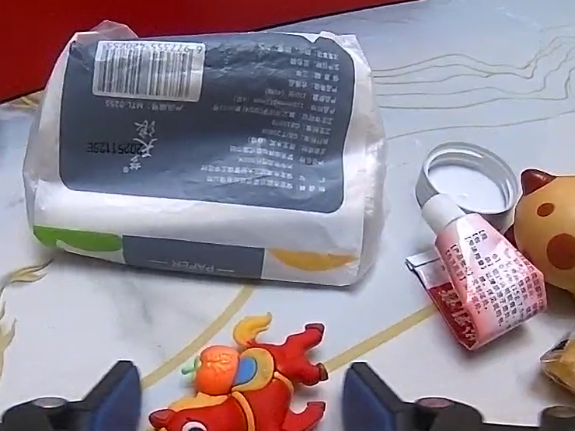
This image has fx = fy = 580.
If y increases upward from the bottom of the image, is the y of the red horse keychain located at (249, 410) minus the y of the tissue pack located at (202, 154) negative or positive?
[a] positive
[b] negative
b
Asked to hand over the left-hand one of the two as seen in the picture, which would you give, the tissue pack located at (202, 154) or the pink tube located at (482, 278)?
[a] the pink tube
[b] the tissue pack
b
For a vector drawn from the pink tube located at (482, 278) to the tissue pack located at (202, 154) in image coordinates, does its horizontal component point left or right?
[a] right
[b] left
b
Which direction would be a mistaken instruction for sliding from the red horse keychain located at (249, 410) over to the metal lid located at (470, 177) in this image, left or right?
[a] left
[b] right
a
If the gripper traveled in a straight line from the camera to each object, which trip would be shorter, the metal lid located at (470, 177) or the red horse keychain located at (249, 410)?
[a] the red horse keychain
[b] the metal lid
a
